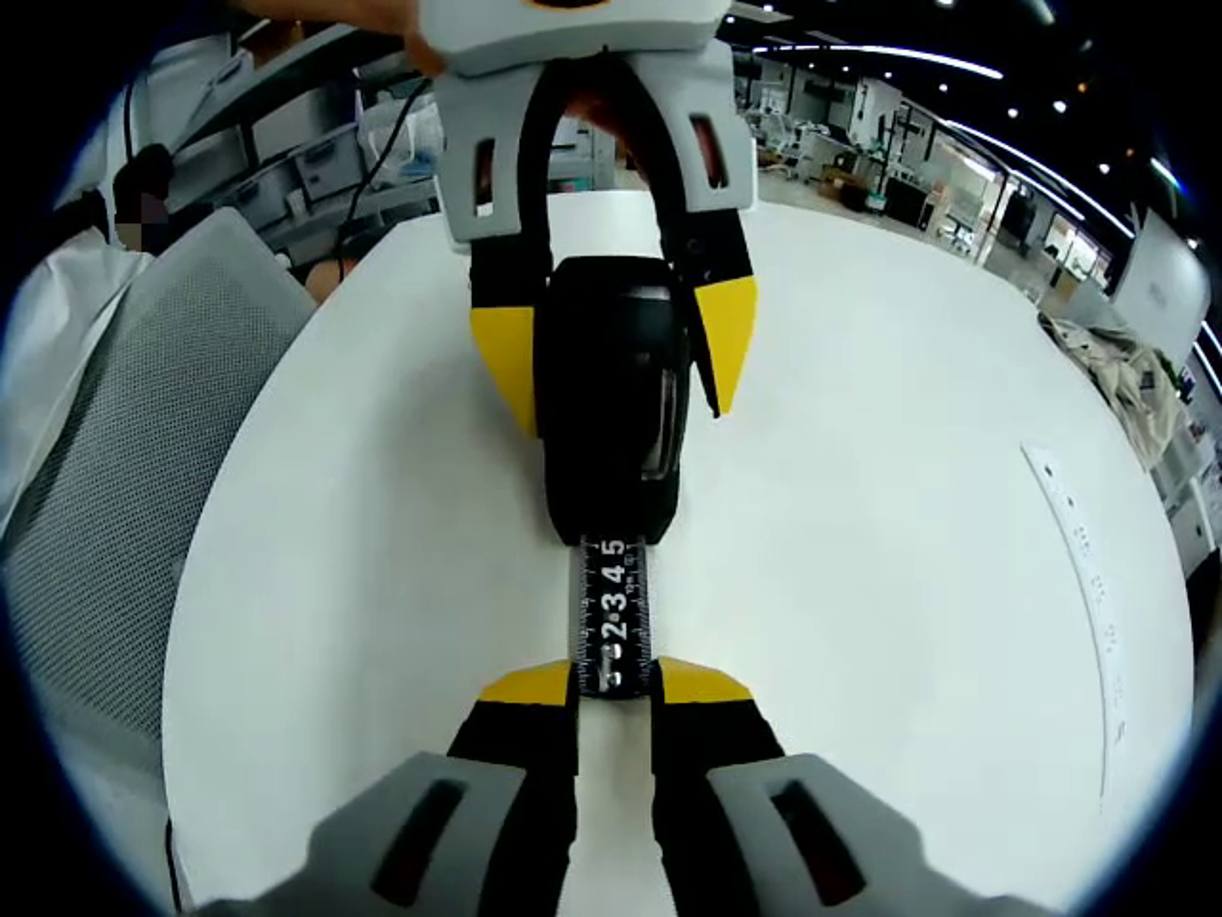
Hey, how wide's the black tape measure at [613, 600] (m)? My estimate is 0.022 metres.
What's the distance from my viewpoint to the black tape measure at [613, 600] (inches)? Roughly 5.0 inches.
